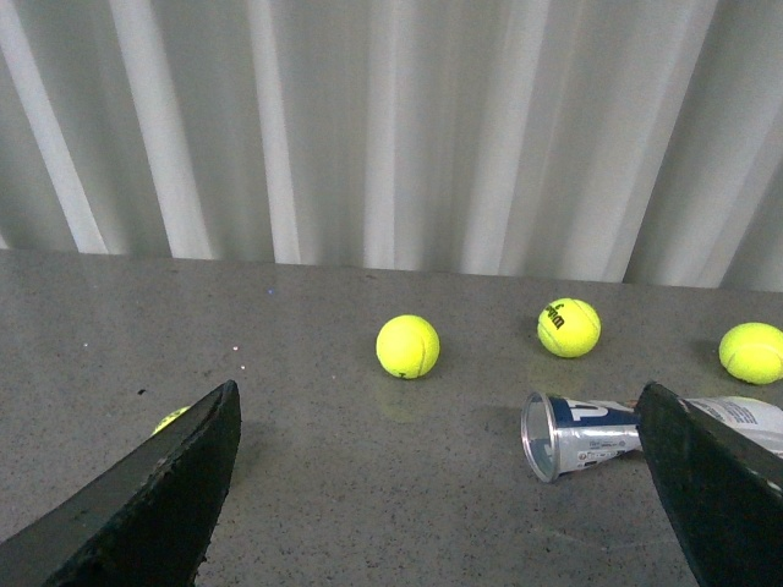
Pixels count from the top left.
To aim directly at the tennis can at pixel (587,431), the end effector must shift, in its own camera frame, down.
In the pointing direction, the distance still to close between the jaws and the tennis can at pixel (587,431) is 8.1 inches.
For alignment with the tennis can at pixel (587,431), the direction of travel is right.
